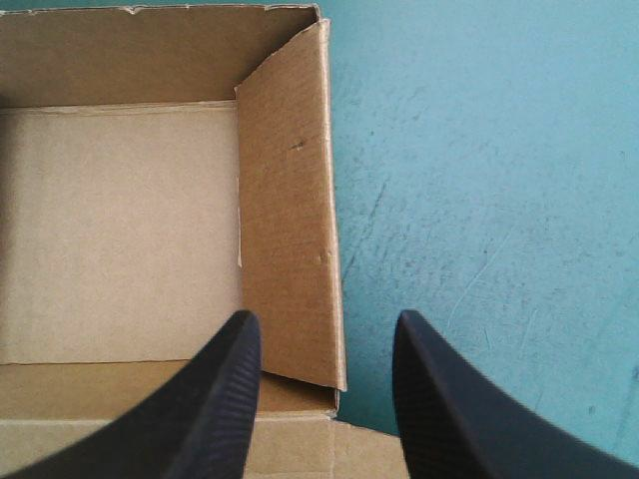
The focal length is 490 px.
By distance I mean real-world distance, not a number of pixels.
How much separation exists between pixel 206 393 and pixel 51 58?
0.254m

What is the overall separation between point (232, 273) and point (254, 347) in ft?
0.700

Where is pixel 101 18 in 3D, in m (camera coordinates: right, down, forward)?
(-0.103, -0.094, 0.237)

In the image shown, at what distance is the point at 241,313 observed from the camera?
11.3cm

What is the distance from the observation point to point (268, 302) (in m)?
0.272

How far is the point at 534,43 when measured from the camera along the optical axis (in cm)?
35.1

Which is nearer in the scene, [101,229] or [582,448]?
[582,448]

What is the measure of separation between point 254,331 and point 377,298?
225 mm

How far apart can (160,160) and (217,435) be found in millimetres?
279

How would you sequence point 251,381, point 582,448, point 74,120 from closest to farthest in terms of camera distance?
point 582,448
point 251,381
point 74,120

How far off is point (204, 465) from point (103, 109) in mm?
317

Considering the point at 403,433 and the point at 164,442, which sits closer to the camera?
the point at 164,442

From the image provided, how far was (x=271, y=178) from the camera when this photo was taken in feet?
0.901

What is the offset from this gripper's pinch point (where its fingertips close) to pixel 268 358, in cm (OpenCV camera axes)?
(-2.9, 4.5, 14.4)

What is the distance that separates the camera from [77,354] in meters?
0.312

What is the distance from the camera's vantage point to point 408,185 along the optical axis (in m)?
0.338

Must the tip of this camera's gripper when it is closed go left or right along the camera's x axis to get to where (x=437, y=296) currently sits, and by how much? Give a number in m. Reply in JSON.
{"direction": "right", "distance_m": 0.077}

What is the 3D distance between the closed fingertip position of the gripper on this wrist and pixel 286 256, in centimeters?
13.5

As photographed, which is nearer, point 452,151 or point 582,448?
point 582,448

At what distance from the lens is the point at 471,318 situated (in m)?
0.324

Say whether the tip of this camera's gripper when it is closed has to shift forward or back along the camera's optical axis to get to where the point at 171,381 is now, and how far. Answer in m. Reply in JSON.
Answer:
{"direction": "back", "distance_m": 0.036}

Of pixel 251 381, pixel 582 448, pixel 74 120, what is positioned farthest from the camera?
pixel 74 120

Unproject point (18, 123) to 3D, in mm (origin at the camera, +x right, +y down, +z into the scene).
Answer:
(-199, -62, 331)

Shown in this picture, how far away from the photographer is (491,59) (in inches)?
13.80

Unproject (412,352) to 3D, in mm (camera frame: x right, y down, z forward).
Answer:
(19, 27, 98)

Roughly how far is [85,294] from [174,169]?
0.322 ft

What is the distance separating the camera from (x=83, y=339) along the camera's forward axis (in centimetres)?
31.3
